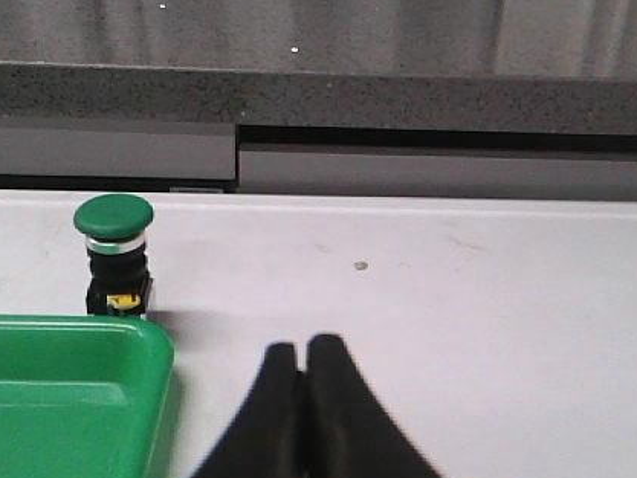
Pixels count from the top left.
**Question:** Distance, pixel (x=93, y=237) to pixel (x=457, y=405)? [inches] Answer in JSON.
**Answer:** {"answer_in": 7.7}

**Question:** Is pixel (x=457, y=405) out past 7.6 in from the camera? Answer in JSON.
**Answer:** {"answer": true}

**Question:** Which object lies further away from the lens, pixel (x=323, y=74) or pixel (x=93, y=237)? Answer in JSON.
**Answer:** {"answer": "pixel (x=323, y=74)"}

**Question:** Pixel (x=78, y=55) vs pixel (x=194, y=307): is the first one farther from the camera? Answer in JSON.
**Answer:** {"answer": true}

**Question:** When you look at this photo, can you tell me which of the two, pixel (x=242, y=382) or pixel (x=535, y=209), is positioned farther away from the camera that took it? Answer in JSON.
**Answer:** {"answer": "pixel (x=535, y=209)"}

